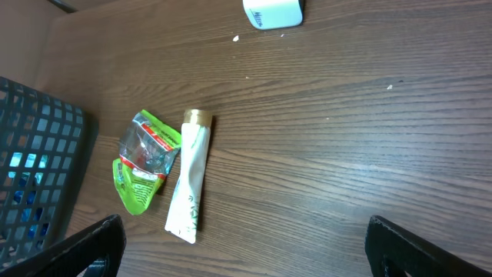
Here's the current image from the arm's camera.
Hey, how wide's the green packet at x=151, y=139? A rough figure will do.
10 cm
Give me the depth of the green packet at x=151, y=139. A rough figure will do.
46 cm
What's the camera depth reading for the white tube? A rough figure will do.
40 cm
